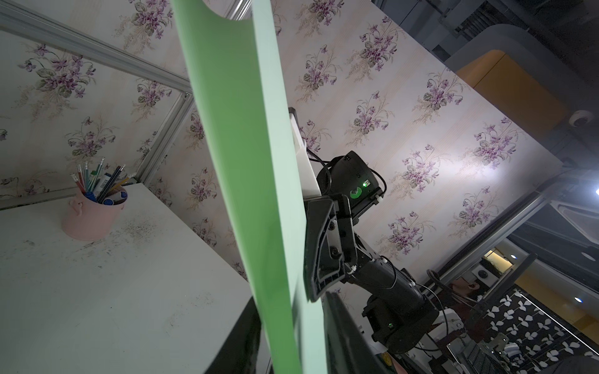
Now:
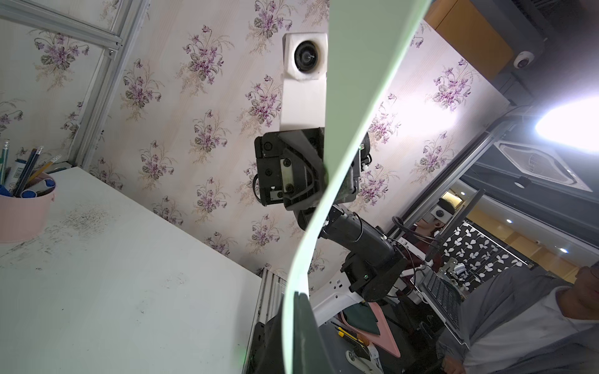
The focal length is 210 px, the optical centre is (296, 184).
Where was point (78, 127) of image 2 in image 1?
[149, 151]
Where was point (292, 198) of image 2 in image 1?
moved
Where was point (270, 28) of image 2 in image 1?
[316, 82]
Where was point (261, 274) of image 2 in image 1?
hidden
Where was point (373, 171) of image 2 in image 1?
[407, 218]
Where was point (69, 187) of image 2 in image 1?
[132, 199]
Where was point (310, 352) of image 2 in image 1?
moved
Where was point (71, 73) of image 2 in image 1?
[155, 109]
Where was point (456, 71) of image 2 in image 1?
[499, 128]
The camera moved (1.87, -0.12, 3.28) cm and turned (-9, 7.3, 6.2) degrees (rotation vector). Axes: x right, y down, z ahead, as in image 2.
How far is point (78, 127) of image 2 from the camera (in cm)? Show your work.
In image 1: (149, 151)
Lens distortion: small
Corrected for the turn = (149, 151) rotated by (9, -7.3, -6.2) degrees = (94, 131)
Disparity in x = 94 - 78 = 16 px
Pixels from centre = 94 - 296 = -202 px
Depth = (focal length · move right - pixels from centre · move ahead) / disparity = (210 · 1.87 - (-202) · 3.28) / 16 = (392.7 - (-662.56)) / 16 = 1055.26 / 16 = 66.0 cm
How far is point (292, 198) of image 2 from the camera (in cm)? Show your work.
In image 1: it moved, so can't triangulate
Estimated depth ≈ 21.5 cm
